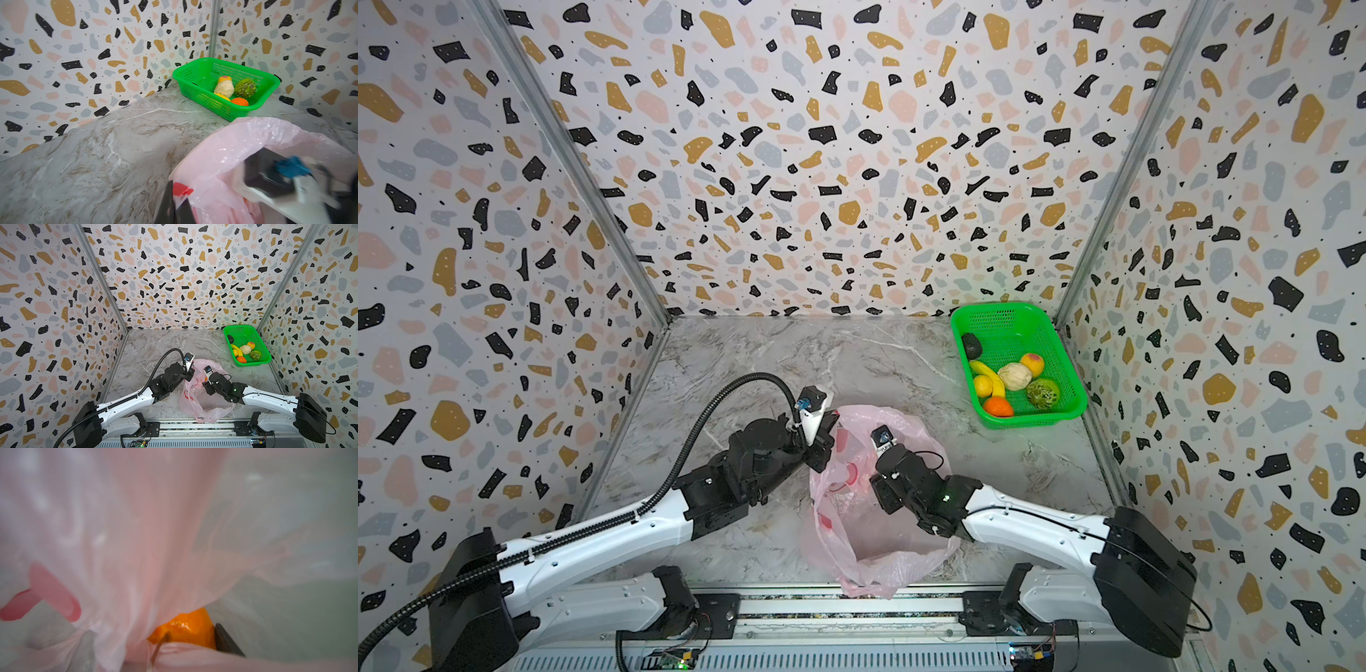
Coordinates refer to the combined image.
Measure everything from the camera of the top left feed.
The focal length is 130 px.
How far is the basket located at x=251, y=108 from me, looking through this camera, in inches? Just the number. 14.2
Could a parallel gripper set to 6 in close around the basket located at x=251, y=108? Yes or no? No.
